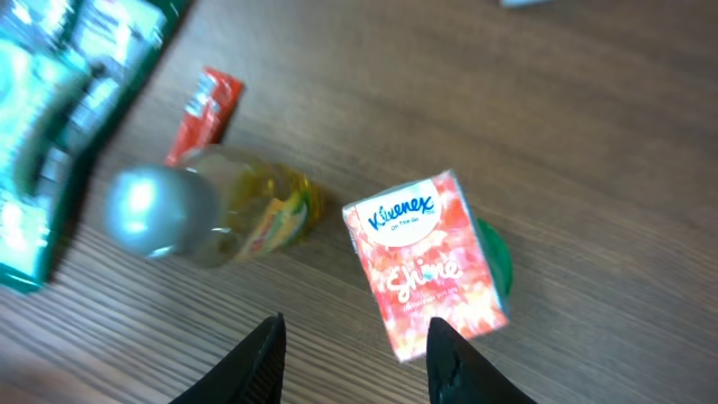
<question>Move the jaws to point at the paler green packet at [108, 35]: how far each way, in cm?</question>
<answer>Left: 19.7 centimetres, then up: 7.2 centimetres.</answer>
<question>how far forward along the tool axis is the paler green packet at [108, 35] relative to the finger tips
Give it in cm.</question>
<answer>Around 24.0 centimetres.</answer>
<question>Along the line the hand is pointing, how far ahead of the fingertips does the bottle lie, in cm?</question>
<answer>Around 5.8 centimetres.</answer>
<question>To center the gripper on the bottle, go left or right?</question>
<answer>Left.</answer>
